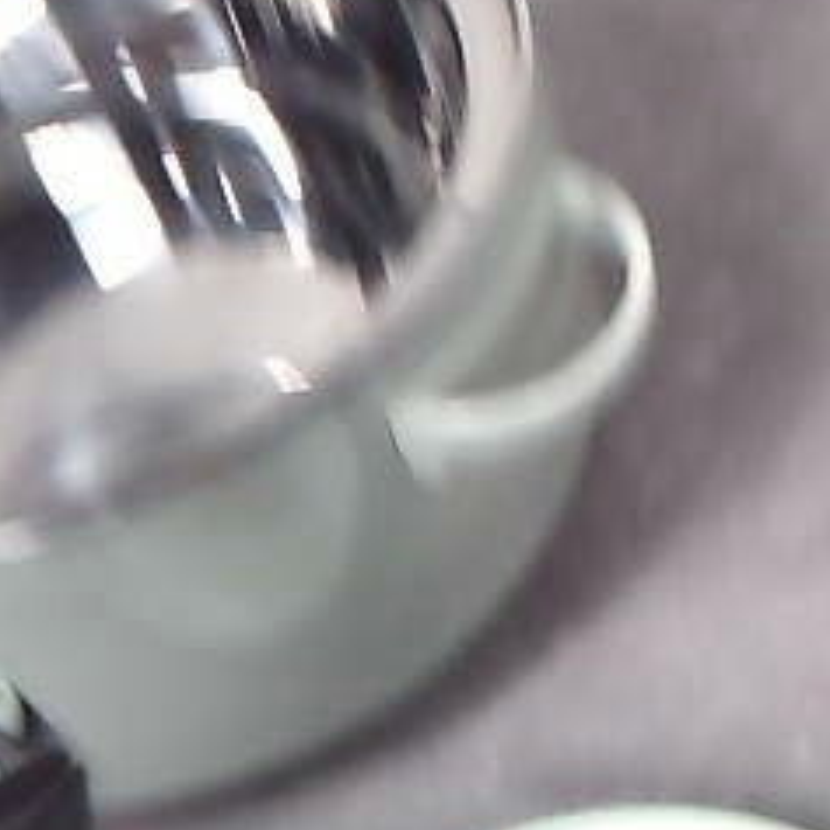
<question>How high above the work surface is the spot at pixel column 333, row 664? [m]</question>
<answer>0.06</answer>
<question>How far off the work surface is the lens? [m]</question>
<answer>0.38</answer>
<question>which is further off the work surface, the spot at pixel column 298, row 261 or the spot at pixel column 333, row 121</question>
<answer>spot at pixel column 333, row 121</answer>
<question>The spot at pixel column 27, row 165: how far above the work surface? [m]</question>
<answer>0.05</answer>
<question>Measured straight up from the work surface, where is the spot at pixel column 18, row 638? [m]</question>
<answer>0.11</answer>
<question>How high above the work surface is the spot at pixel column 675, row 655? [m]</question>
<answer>0.00</answer>
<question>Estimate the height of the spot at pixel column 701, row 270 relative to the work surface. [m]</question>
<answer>0.00</answer>
